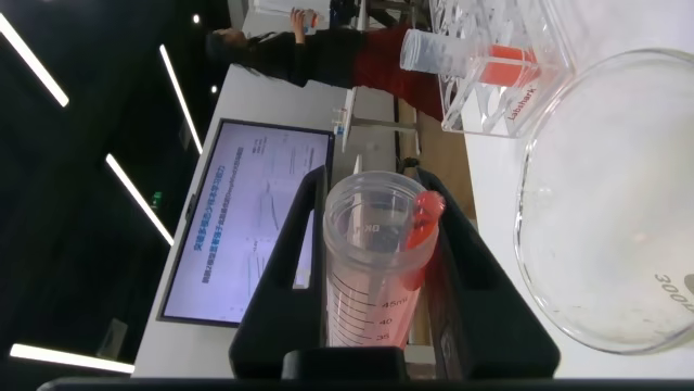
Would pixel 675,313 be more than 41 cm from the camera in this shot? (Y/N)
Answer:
N
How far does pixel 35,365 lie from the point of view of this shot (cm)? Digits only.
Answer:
360.0
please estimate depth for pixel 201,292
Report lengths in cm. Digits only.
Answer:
267.4
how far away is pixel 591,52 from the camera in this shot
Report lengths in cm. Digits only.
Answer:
24.4
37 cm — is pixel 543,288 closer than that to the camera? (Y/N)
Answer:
Y
